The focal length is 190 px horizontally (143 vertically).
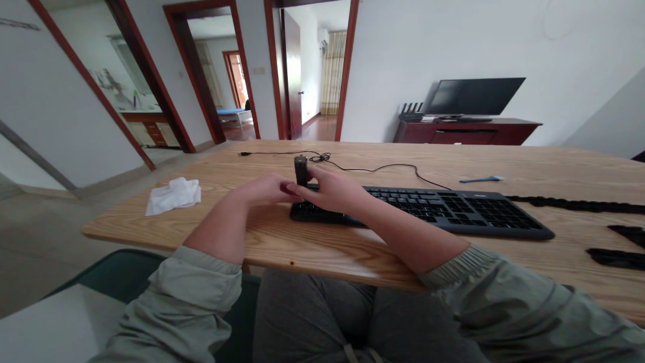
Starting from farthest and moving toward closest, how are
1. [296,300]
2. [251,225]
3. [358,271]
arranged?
[296,300] → [251,225] → [358,271]

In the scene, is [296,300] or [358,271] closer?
[358,271]

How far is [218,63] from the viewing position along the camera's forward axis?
15.287ft

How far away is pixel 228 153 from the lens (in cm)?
70.0

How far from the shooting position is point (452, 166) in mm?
627

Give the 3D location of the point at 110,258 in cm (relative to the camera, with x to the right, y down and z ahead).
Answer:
(-78.7, 37.8, 56.3)

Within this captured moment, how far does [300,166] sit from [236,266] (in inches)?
7.98

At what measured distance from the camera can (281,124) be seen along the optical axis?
2.67 meters

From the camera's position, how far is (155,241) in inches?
10.93

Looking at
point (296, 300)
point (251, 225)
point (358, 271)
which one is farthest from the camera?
point (296, 300)

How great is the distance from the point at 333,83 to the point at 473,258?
262.83 inches

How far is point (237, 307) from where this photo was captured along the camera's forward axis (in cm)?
45.2

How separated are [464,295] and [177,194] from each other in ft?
1.77

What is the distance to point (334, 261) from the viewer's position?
0.27 meters

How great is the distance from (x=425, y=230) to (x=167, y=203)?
1.582 ft

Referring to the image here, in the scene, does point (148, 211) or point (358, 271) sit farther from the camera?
point (148, 211)

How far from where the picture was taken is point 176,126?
7.536ft

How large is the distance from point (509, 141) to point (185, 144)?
390.1 centimetres

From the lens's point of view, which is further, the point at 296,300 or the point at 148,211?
the point at 296,300

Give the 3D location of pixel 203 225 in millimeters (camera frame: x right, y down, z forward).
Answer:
(-171, 83, 240)

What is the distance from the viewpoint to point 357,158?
662mm

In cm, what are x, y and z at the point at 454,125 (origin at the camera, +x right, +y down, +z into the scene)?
(135.9, -76.0, 222.8)

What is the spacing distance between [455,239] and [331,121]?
20.040 ft
